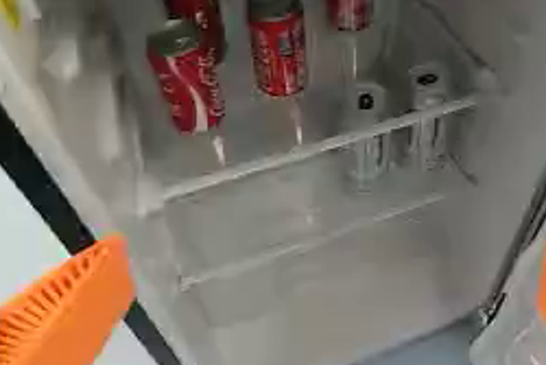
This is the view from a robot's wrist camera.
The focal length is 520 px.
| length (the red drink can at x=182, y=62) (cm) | 11 |
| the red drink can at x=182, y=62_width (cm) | 5 |
